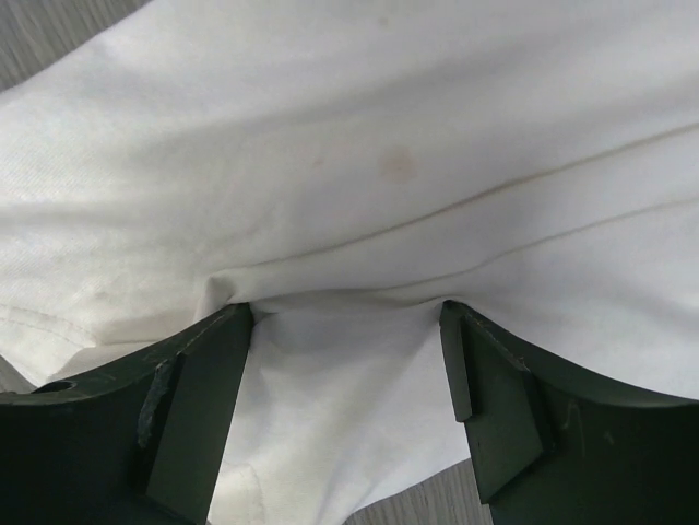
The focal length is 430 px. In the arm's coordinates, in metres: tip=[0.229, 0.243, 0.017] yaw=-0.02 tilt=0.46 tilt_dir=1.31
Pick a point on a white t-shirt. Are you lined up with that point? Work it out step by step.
White t-shirt: pixel (343, 166)
Spot straight below the gripper: (343, 313)
Gap right in the image ≈ 0.000 m
Gap up in the image ≈ 0.051 m
Image right, in the arm's axes = (cos(yaw), sin(yaw)) = (cos(-0.02), sin(-0.02)) = (1.000, -0.020)
Image up, in the arm's axes = (-sin(yaw), cos(yaw)) = (0.020, 1.000)
Move = gap right × image right + gap up × image up = 0.000 × (1.000, -0.020) + 0.051 × (0.020, 1.000) = (0.001, 0.051) m
Target = tip + move = (0.229, 0.243) + (0.001, 0.051) = (0.230, 0.294) m
Length of the move = √(0.001² + 0.051²) = 0.051 m
Lined up (within 0.02 m)? 0.051 ≥ 0.02, so no
